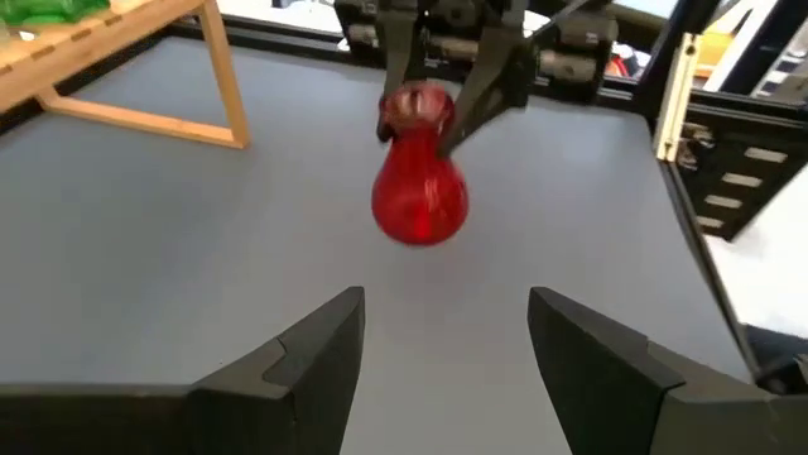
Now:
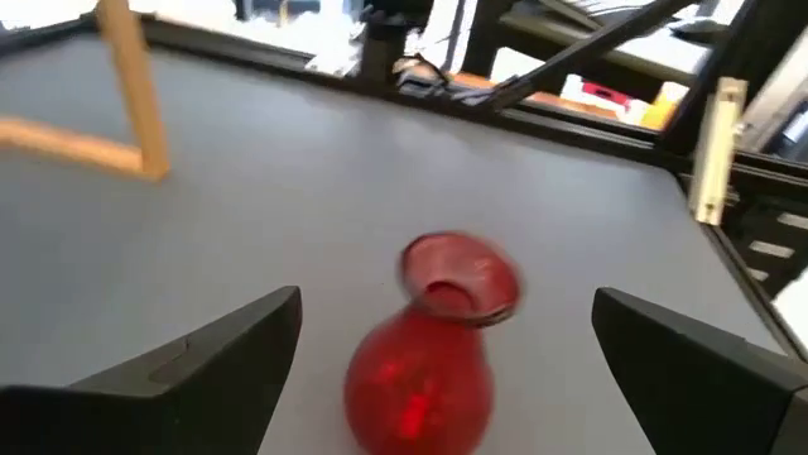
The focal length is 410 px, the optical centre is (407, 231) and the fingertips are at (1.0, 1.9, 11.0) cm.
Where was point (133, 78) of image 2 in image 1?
[222, 73]
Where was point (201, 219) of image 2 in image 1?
[277, 176]
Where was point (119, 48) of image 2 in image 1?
[213, 49]
